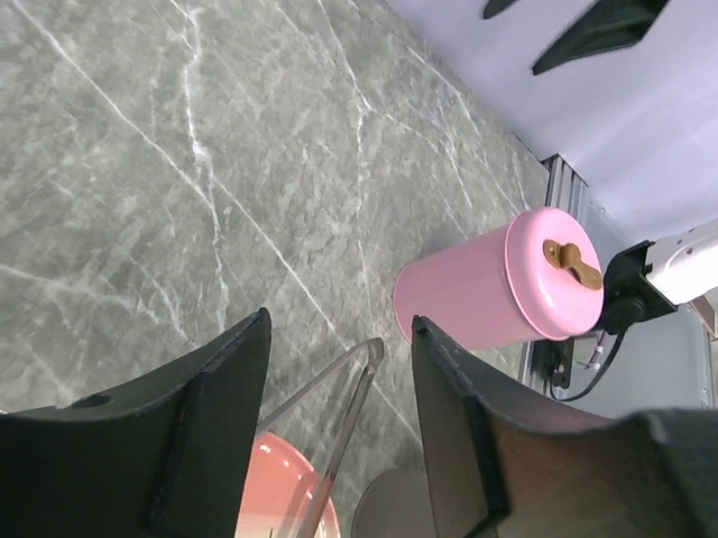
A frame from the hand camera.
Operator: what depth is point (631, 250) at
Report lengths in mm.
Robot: 526 mm or so.
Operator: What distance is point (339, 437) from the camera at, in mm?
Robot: Point (339, 437) sits about 356 mm away.
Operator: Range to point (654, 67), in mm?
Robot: I'd estimate 583 mm.
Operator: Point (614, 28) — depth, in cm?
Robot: The depth is 28.9 cm.
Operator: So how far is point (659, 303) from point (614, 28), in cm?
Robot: About 32.9 cm, straight-line.
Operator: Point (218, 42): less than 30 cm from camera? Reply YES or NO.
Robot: NO
